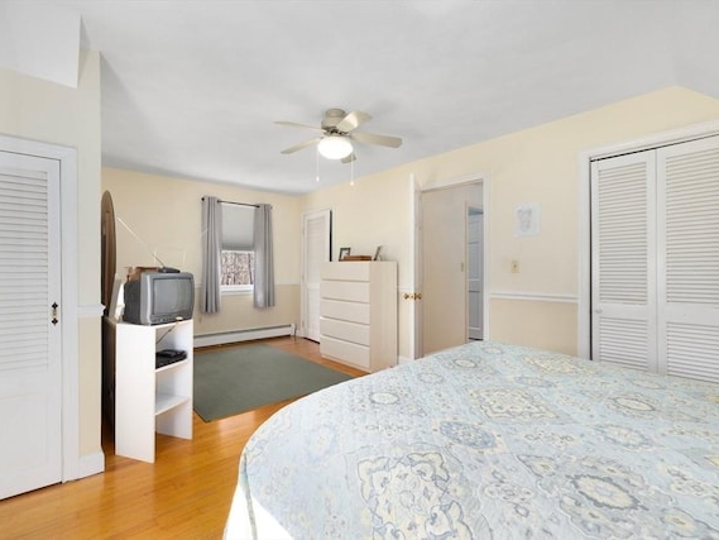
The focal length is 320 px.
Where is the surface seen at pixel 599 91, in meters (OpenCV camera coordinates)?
(1.65, -1.22, 2.22)

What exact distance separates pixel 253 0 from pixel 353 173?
280 cm

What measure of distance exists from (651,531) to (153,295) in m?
2.41

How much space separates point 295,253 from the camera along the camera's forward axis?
5.73 m

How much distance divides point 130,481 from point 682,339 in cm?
351

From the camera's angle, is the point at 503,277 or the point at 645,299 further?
the point at 503,277

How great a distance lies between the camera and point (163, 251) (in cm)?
443

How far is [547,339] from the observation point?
8.91ft

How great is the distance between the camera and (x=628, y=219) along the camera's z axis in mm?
2326

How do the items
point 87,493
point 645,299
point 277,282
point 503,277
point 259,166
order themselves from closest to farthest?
point 87,493 < point 645,299 < point 503,277 < point 259,166 < point 277,282

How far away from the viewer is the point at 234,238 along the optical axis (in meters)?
5.09

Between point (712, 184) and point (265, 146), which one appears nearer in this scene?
point (712, 184)

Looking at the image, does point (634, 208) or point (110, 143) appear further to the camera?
point (110, 143)

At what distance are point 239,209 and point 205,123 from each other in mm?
2428

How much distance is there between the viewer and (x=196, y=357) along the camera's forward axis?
424cm

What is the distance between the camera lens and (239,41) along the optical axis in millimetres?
1748

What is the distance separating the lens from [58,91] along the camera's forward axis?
1.77 meters

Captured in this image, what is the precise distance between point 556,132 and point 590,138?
0.27 meters

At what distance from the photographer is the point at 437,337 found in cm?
414

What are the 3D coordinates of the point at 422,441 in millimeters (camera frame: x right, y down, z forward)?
(165, 447, 843)

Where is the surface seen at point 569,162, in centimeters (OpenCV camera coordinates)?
(168, -86, 260)

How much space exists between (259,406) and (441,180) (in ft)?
9.34

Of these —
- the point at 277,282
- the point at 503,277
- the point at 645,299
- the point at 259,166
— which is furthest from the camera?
the point at 277,282
